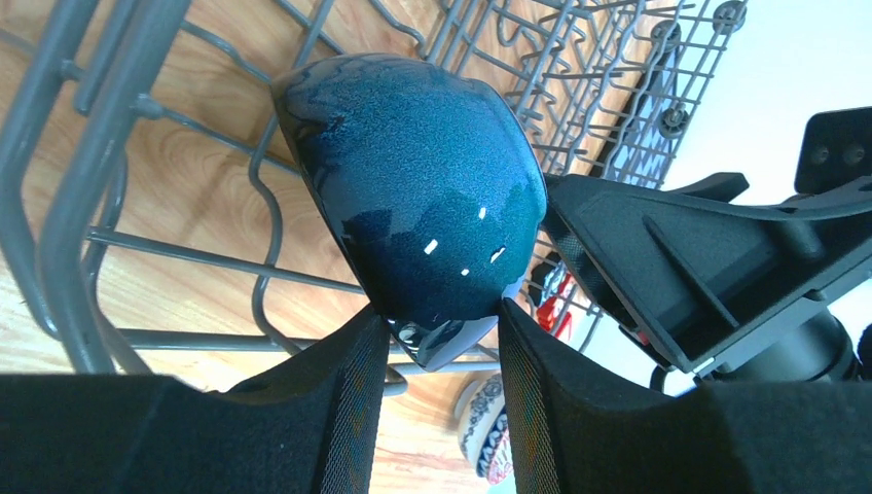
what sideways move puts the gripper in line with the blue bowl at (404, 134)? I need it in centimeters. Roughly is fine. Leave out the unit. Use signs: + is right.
-1
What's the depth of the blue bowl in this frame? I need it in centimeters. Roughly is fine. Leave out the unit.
11
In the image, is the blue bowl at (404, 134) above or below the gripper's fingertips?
above
